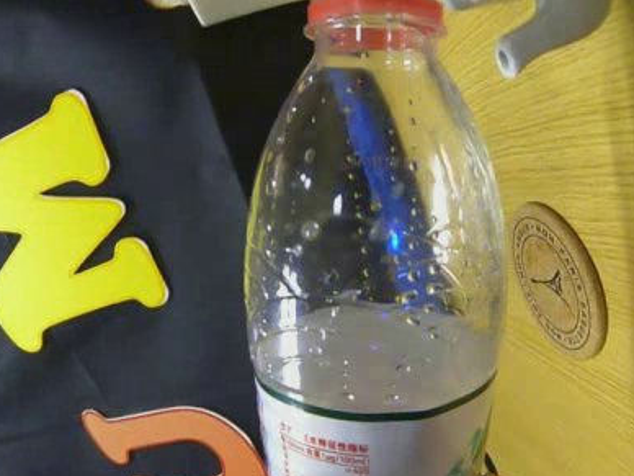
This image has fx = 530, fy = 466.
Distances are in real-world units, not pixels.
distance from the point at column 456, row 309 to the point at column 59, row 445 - 88.9 cm.
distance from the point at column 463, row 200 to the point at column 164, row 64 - 61.6 cm.
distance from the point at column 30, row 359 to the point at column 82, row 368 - 9.7 cm.
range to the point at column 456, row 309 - 9.4 cm.
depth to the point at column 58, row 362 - 71.8 cm.
